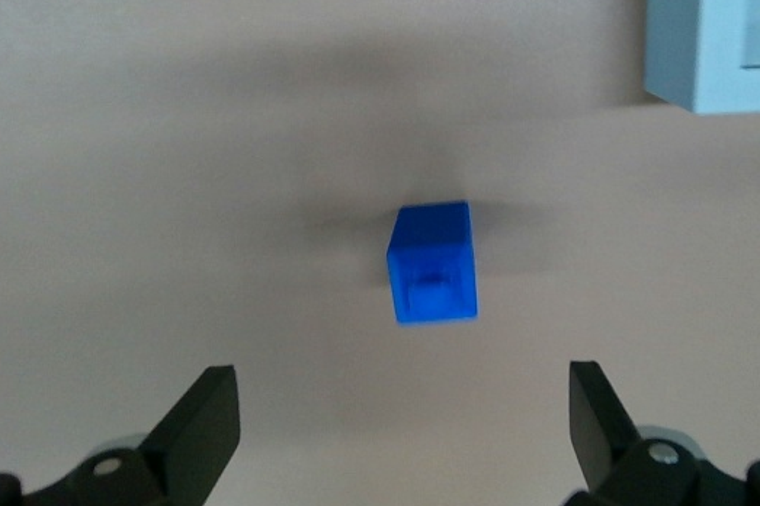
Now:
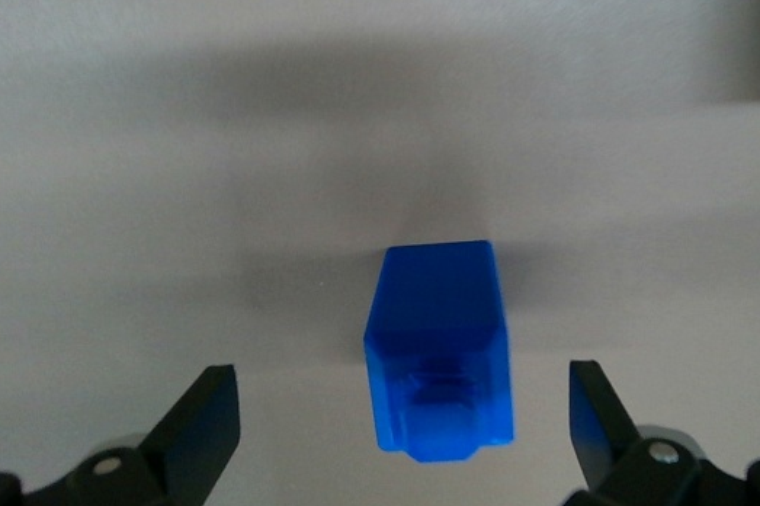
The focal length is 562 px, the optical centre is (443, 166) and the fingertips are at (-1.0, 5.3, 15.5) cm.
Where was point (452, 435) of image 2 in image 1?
[438, 303]
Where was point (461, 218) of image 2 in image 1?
[447, 184]
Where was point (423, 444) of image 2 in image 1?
[421, 308]
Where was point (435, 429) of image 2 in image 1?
[427, 299]
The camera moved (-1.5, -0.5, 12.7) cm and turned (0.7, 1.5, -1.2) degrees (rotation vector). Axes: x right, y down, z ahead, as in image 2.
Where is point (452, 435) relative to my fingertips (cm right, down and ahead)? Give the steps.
Same point in image 1: (438, 303)
Lens distortion: small
Corrected for the turn = (438, 303) rotated by (-0.7, -1.5, 1.2) degrees = (420, 310)
Parallax in y = 310 - 435 = -125 px
Pixels from centre = 310 - 166 = 144 px
Depth = (focal length × move down - pixels from centre × move ahead) / parallax = (562 × (-0.5) - 144 × 12.7) / (-125) = (-281 - 1828.8) / (-125) = -2109.8 / (-125) = 16.9 cm
Right of the camera = (x - centre x) × depth / focal length = (452 - 443) × 16.9 / 562 = 0.3 cm
Down from the camera = (y - centre y) × depth / focal length = (435 - 166) × 16.9 / 562 = 8.1 cm
Offset = (right, down, depth) - fingertips = (0.3, 8.1, 16.9) - (-1.0, 5.3, 15.5) = (1.3, 2.8, 1.4) cm
Between the fingers? no
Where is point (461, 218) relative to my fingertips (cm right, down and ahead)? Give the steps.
Same point in image 1: (447, 184)
Lens distortion: small
Corrected for the turn = (447, 184) rotated by (-0.7, -1.5, 1.2) degrees = (432, 191)
Parallax in x = 432 - 461 = -29 px
Pixels from centre = 432 - 443 = -11 px
Depth = (focal length × move right - pixels from centre × move ahead) / parallax = (562 × (-1.5) - (-11) × 12.7) / (-29) = (-843 - (-139.7)) / (-29) = -703.3 / (-29) = 24.3 cm
Right of the camera = (x - centre x) × depth / focal length = (461 - 443) × 24.3 / 562 = 0.8 cm
Down from the camera = (y - centre y) × depth / focal length = (218 - 166) × 24.3 / 562 = 2.2 cm
Offset = (right, down, depth) - fingertips = (0.8, 2.2, 24.3) - (-1.0, 5.3, 15.5) = (1.8, -3.1, 8.8) cm
Between the fingers? no
